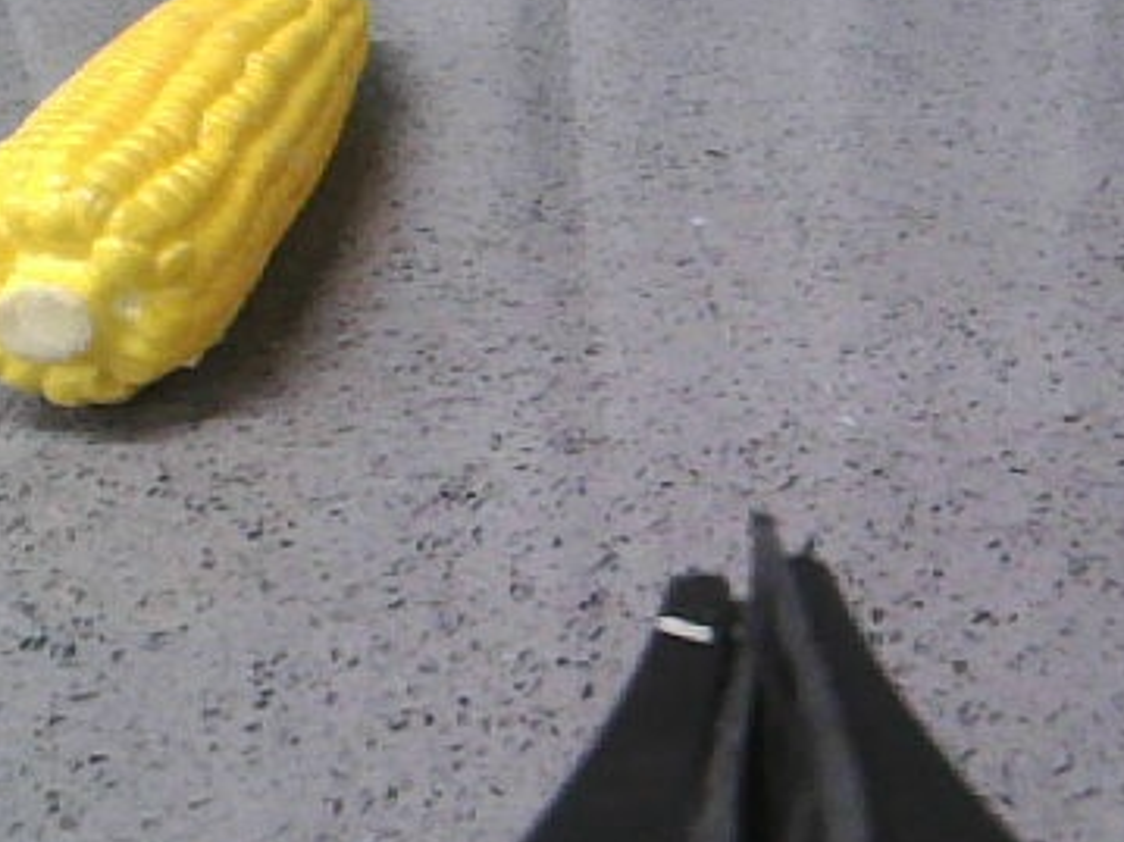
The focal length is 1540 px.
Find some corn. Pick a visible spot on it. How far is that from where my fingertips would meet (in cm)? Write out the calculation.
Where the fingertips would meet: pixel (768, 687), depth ~ 11.7 cm
Corn: pixel (154, 170), depth ~ 26.4 cm
Ahead = object depth - fingertip depth = 26.4 - 11.7 = 14.7 cm
Right of the fingertips ~ -10.1 cm
Down from the fingertips ~ -4.8 cm
Total distance = sqrt(ahead**2 + right**2 + down**2) = sqrt(14.7**2 + (-10.1)**2 + (-4.8)**2) = 18.5 cm
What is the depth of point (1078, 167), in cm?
35.3
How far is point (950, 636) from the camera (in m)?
0.220
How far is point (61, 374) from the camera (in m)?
0.259
